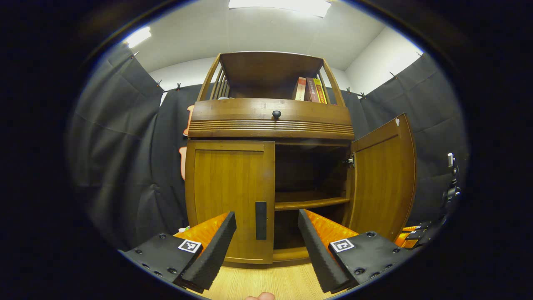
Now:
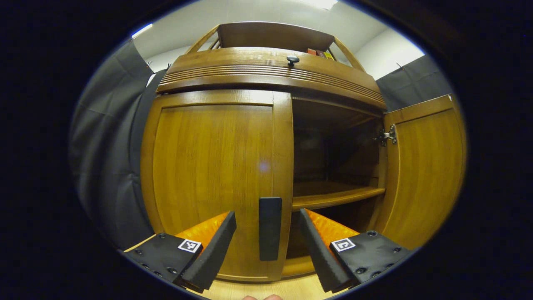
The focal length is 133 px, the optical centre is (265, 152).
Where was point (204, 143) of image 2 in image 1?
[226, 173]
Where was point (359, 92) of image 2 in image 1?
[328, 130]
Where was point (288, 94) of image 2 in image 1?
[273, 142]
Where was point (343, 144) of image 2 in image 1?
[326, 162]
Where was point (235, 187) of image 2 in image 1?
[244, 197]
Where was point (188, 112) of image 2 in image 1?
[214, 154]
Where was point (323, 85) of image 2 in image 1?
[298, 132]
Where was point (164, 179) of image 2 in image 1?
[201, 193]
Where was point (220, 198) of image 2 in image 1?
[236, 202]
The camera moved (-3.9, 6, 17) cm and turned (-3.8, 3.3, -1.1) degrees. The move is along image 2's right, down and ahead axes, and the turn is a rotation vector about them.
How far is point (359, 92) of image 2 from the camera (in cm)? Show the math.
Match in image 1: (328, 130)
Lens distortion: too large to triangulate
Depth: about 22.7 cm
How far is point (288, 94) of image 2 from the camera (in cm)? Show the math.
Match in image 1: (273, 142)
Lens distortion: too large to triangulate
Depth: about 21.4 cm
